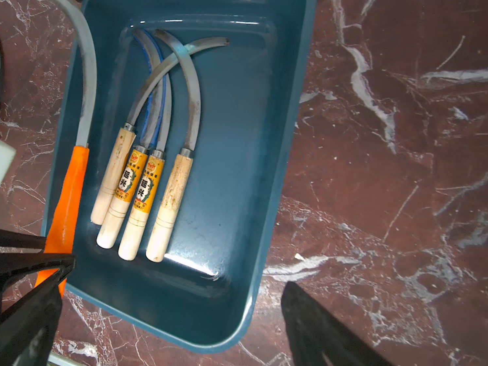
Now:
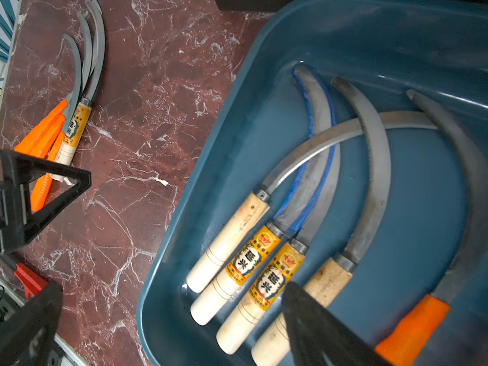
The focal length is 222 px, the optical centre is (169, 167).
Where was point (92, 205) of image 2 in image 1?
[12, 191]
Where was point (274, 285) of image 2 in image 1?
[145, 188]
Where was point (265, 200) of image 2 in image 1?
[130, 130]
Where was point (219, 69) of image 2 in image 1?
hidden
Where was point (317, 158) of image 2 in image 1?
[157, 88]
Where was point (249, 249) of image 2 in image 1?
[125, 170]
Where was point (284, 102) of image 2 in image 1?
[132, 57]
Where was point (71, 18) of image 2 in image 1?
out of view
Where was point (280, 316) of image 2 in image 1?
[157, 212]
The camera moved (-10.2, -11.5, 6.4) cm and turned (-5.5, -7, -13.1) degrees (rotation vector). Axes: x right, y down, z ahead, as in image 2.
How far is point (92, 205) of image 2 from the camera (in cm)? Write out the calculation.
Match in image 1: (12, 191)
Lens distortion: small
Corrected for the turn = (12, 191) rotated by (5.5, 7, 13.1) degrees = (50, 138)
Shift in y = 138 - 205 = -67 px
Pixels from centre = 138 - 167 = -29 px
Depth = (focal length * move down - pixels from centre * move ahead) / shift = (222 * (-11.5) - (-29) * 6.4) / (-67) = (-2553 - (-185.6)) / (-67) = -2367.4 / (-67) = 35.3 cm
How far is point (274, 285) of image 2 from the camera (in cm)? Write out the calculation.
Match in image 1: (145, 188)
Lens distortion: small, but non-square pixels can throw off triangulation
Depth ≈ 21.9 cm
